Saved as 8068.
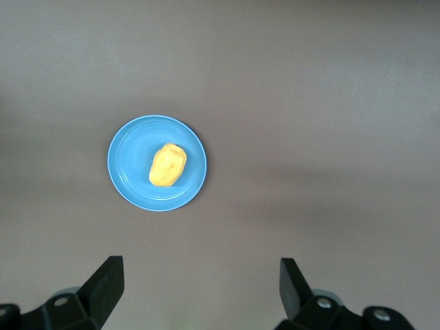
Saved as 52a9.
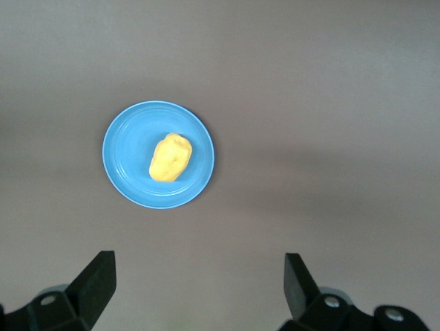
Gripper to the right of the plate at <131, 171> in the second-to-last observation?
yes
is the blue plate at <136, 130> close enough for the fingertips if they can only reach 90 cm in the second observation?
yes
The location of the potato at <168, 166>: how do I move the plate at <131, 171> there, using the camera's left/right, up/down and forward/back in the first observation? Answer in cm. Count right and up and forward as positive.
+8.8, +1.1, -5.1
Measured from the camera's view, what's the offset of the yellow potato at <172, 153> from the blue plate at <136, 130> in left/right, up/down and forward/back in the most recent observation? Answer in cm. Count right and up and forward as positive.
+7.2, -4.0, -3.8
